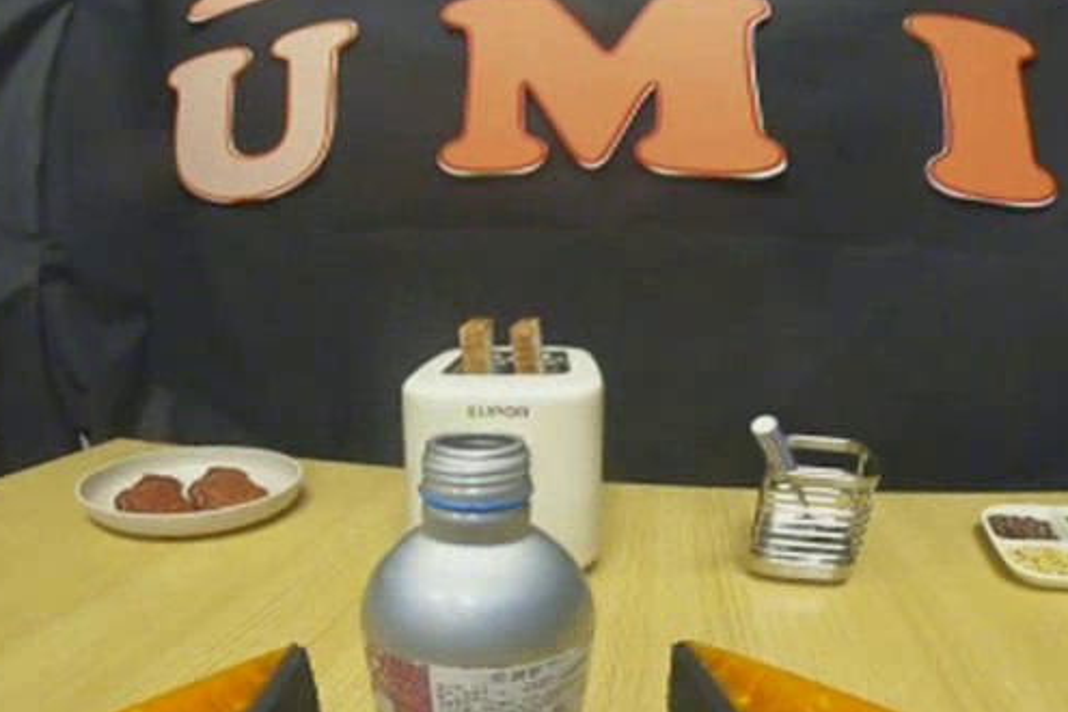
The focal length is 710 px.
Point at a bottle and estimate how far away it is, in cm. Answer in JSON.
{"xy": [477, 611], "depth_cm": 19.1}
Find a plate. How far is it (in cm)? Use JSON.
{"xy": [180, 460], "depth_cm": 68.6}
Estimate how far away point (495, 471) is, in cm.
19.7
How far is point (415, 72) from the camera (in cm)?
73.5
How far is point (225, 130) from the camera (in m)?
0.820
